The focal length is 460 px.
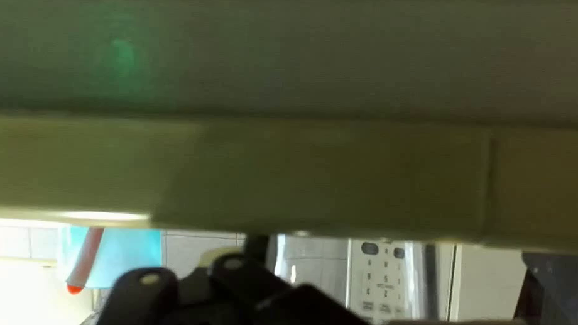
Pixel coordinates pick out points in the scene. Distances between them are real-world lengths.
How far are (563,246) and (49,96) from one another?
125mm

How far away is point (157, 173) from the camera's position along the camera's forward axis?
0.108 metres

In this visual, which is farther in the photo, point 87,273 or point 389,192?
point 87,273

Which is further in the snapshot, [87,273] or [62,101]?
[87,273]

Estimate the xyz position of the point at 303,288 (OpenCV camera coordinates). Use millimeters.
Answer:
(3, 27, 98)

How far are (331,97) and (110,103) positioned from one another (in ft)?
0.177

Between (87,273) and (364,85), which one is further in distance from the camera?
(87,273)

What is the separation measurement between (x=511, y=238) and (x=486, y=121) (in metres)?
0.027

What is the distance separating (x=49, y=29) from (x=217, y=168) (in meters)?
0.054

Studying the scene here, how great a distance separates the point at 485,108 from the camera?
103 mm

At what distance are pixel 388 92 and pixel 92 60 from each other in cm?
7.2

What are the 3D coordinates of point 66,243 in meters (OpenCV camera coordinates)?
(-0.195, 0.071, 0.415)

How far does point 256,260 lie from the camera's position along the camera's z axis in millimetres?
120

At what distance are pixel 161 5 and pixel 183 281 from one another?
67 millimetres

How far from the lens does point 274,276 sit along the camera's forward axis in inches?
4.24

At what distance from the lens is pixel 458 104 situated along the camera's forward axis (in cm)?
10.4

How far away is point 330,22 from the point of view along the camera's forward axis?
0.348 ft

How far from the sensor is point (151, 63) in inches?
4.43

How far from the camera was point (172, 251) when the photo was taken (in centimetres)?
72.6

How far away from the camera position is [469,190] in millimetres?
99

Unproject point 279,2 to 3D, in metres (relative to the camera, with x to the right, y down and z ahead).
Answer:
(-0.002, -0.037, 0.107)
